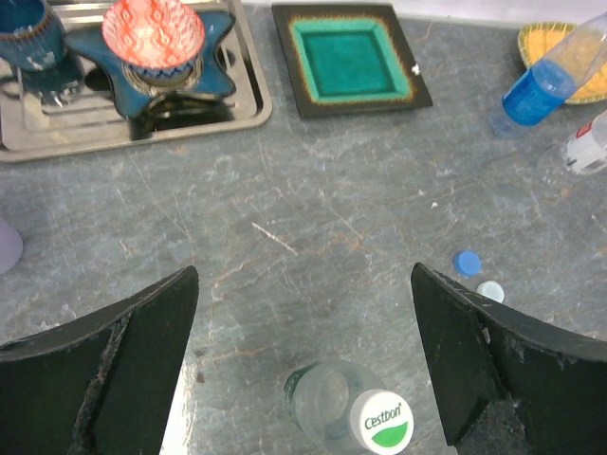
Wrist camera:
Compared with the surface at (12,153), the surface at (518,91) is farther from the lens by 8.8 cm.
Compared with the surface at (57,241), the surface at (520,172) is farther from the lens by 15.7 cm.
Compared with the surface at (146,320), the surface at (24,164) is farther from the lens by 32.9 cm.
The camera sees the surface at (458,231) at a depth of 51.2 cm.
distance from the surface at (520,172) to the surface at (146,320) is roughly 60.5 cm
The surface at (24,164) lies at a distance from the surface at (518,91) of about 64.6 cm.
